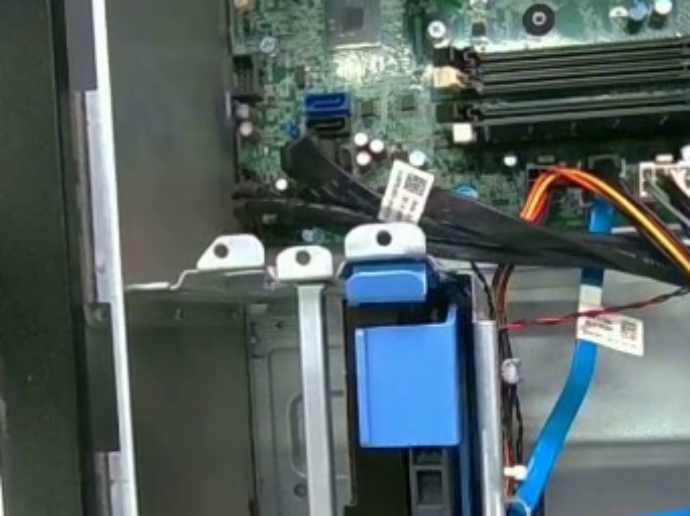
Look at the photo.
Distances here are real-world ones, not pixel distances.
| line length the spot at pixel (21, 478) to the spot at pixel (350, 500) | 7.0 centimetres |
| camera range to the spot at pixel (21, 478) | 16.8 centimetres |
| camera proximity the spot at pixel (152, 200) vs the spot at pixel (202, 422) | the spot at pixel (152, 200) |
| the spot at pixel (608, 204) vs the spot at pixel (239, 325) farther | the spot at pixel (239, 325) |
